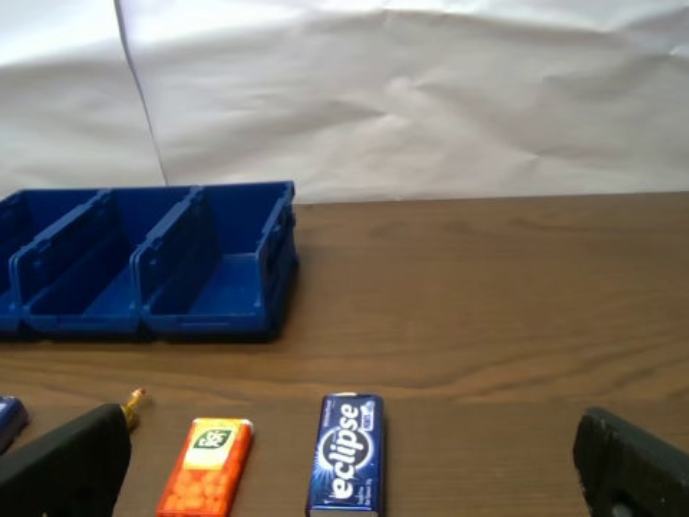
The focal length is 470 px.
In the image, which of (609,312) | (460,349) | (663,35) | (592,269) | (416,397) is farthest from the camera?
(663,35)

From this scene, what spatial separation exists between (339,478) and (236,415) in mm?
103

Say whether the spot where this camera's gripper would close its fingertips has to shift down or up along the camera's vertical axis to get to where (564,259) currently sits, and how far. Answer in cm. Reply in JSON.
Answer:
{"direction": "up", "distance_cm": 3.1}

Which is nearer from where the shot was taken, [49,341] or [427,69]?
[49,341]

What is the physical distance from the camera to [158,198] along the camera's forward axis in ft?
1.604

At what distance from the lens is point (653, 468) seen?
0.241 ft

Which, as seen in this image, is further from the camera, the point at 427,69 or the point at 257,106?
the point at 257,106

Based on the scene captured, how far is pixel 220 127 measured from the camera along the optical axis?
0.574 metres

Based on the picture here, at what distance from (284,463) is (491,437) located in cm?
12.9

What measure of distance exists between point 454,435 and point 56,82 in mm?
587

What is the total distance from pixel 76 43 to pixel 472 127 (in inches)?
18.20

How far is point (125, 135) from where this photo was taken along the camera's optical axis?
590 millimetres

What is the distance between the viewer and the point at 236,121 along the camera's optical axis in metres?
0.569

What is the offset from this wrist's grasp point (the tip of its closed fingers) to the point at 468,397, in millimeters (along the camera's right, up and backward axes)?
(83, -64, -220)

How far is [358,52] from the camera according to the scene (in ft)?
1.696

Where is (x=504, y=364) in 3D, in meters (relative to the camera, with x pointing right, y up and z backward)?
(0.119, -0.078, -0.344)

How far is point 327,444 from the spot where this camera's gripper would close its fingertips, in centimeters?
18.2

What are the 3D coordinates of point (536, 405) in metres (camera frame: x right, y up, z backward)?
(0.128, -0.098, -0.309)

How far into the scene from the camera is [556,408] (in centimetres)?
30.5

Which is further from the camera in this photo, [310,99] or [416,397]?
[310,99]

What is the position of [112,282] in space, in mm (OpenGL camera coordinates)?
(-233, -24, -477)

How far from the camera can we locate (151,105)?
56.8cm

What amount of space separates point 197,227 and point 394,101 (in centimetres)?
26.4

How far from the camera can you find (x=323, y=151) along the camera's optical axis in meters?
0.579

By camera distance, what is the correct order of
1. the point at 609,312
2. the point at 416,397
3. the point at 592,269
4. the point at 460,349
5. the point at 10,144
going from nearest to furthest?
the point at 416,397 → the point at 460,349 → the point at 609,312 → the point at 592,269 → the point at 10,144

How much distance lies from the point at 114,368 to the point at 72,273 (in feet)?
0.352

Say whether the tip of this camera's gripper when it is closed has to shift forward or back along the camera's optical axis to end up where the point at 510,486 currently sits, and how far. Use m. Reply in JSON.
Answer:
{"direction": "forward", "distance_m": 0.162}
